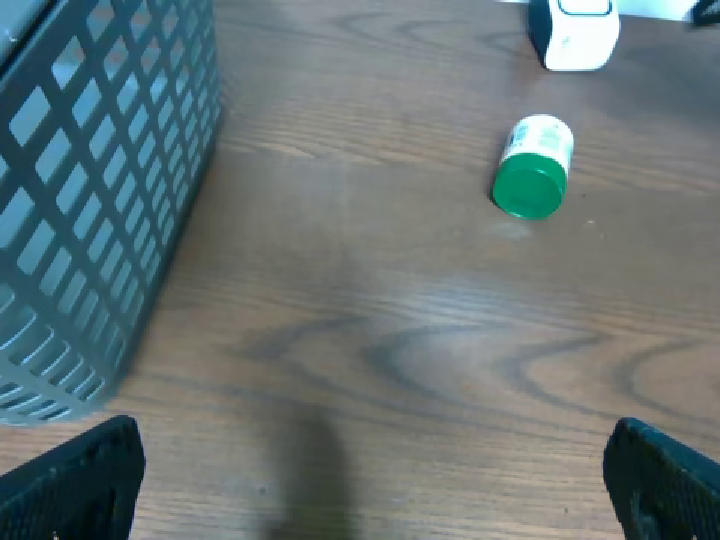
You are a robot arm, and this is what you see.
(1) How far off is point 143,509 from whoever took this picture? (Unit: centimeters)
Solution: 34 centimeters
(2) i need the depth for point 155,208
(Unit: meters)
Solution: 0.36 meters
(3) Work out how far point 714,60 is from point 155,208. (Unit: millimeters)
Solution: 751 millimeters
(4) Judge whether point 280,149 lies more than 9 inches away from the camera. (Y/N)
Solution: Y
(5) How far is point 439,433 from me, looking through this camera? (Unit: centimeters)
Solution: 38 centimeters
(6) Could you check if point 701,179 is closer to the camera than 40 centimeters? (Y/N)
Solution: N
